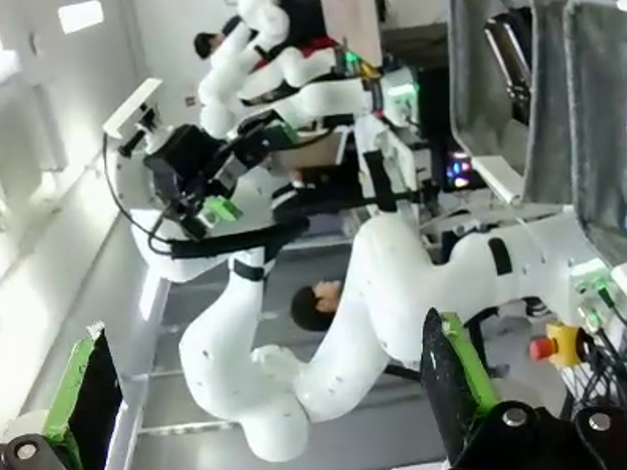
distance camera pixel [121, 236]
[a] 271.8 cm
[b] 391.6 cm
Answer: [b]
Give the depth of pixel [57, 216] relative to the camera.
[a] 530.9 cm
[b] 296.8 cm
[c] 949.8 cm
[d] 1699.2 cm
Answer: [b]
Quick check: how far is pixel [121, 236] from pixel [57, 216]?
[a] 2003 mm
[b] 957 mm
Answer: [b]
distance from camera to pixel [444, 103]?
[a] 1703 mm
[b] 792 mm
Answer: [a]
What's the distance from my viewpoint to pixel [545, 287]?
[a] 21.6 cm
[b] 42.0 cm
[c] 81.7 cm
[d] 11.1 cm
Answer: [c]
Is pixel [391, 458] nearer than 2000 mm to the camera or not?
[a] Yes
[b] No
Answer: [b]
